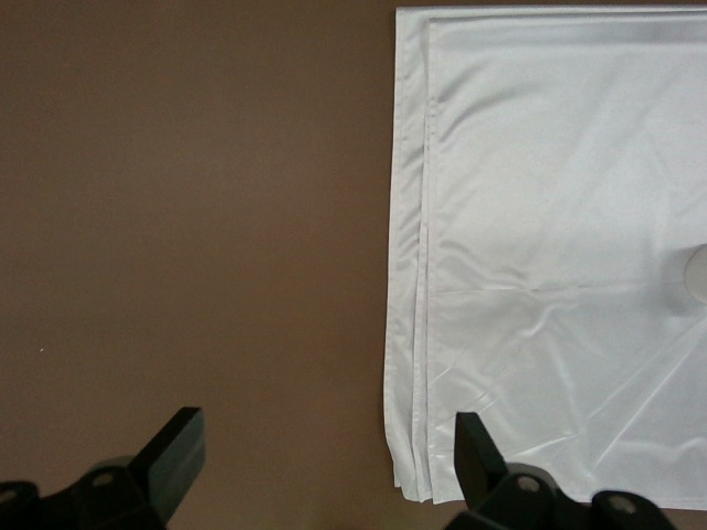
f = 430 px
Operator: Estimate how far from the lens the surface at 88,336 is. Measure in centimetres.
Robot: 62.5 cm
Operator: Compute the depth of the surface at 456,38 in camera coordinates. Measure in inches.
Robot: 21.3 in
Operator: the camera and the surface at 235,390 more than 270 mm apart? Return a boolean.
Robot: true
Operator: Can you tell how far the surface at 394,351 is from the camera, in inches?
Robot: 24.3 in
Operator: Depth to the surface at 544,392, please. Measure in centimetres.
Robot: 62.2 cm
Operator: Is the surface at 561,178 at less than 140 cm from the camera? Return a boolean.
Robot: true
